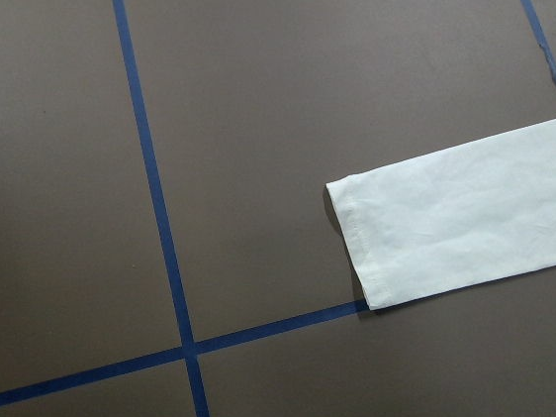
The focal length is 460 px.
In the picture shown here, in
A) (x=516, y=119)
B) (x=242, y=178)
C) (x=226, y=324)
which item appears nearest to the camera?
(x=226, y=324)

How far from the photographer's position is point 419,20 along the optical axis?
46.0 cm

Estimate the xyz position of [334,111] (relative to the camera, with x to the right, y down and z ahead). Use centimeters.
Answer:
(5.3, -9.1, 43.2)

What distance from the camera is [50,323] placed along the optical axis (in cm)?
37.1

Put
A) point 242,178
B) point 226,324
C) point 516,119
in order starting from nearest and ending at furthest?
point 226,324, point 242,178, point 516,119

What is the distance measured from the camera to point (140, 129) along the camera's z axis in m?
0.411

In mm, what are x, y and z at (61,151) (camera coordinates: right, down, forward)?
(-190, -51, 401)

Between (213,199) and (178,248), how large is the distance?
52 mm

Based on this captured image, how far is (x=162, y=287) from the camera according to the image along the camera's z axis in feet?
1.264

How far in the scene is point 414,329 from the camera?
1.305 feet

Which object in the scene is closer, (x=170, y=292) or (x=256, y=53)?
(x=170, y=292)

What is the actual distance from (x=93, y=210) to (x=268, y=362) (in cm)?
19.7

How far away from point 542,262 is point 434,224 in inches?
4.07

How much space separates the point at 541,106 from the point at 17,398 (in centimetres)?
53.4

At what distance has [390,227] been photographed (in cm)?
41.2

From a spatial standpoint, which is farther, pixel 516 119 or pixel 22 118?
pixel 516 119

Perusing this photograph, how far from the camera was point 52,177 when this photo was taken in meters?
0.395

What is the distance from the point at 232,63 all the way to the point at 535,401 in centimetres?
40.0

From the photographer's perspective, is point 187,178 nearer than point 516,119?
Yes

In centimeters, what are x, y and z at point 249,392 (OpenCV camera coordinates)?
(-2.3, 15.0, 37.5)

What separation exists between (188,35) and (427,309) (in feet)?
1.090

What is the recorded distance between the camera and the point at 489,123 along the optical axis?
44.3 cm

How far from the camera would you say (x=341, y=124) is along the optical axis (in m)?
0.430
